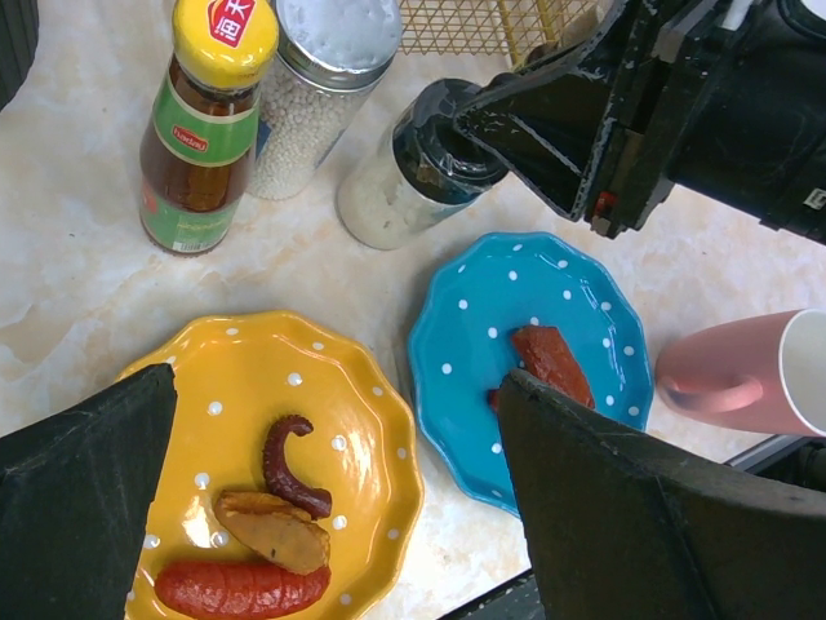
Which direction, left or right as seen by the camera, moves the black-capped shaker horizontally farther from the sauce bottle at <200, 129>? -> right
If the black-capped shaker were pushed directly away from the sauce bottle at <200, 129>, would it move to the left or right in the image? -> right
